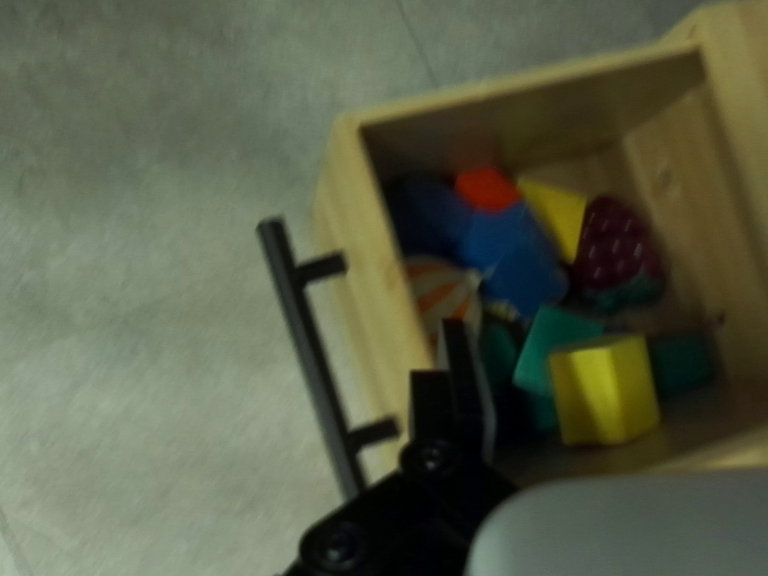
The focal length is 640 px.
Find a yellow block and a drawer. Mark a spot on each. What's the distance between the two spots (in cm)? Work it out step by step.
Yellow block: at (601, 370), depth ≈ 27.3 cm
Drawer: at (741, 125), depth ≈ 23.1 cm
Difference across the image ≈ 9.8 cm
Depth difference = 27.3 − 23.1 = 4.2 cm
Straight-line distance = √(difference across the image² + depth difference²) = √(9.8² + 4.2²) = 10.7 cm
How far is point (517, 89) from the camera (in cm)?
22.4
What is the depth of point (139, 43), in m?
0.353
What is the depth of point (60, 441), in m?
0.324
